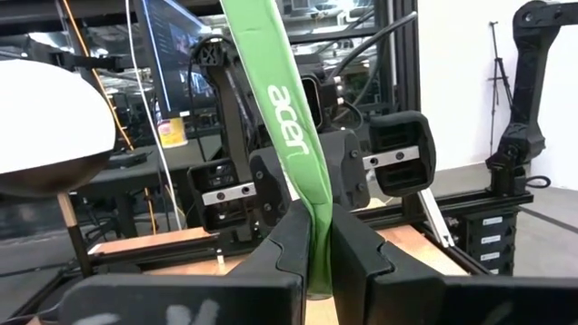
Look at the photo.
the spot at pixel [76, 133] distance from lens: 42.4 cm
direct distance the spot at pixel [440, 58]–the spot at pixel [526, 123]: 292.4 cm
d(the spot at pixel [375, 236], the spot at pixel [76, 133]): 48.1 cm
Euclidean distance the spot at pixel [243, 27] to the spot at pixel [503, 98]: 400.2 cm
